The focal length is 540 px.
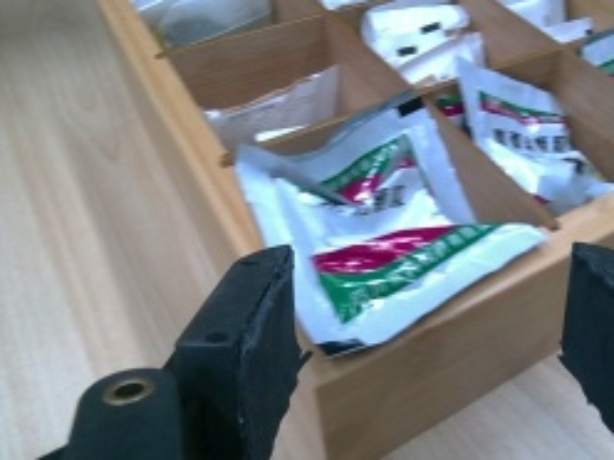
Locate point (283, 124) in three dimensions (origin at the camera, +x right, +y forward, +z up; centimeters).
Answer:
(-0.9, 23.9, 4.6)

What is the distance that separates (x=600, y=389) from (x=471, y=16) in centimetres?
20.9

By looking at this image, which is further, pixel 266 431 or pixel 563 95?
pixel 563 95

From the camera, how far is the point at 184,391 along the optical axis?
0.071 m

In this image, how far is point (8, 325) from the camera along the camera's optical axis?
22.9 centimetres

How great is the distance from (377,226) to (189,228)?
122mm

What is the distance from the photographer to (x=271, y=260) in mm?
95

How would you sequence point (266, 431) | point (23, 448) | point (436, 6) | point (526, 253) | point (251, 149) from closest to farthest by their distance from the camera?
point (266, 431)
point (526, 253)
point (251, 149)
point (23, 448)
point (436, 6)

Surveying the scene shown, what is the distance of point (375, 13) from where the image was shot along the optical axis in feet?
0.772

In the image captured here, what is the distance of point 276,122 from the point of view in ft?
0.774

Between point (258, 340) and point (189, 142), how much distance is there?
116 mm

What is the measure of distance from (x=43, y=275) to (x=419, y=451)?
172 millimetres

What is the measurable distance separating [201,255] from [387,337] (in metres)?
0.141

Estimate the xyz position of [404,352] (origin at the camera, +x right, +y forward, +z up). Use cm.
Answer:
(2.4, 12.9, -3.0)

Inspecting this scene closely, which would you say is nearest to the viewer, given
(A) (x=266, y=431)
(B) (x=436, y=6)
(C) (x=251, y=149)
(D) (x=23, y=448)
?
(A) (x=266, y=431)

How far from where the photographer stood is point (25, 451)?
194 millimetres

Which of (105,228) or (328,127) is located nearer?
(328,127)

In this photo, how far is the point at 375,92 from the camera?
211mm

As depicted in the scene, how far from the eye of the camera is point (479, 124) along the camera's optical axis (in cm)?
17.5

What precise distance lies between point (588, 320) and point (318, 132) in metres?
0.111

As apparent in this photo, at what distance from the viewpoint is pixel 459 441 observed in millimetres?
179

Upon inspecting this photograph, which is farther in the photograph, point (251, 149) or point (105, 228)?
point (105, 228)

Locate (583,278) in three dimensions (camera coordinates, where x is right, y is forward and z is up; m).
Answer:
(0.047, 0.085, -0.008)
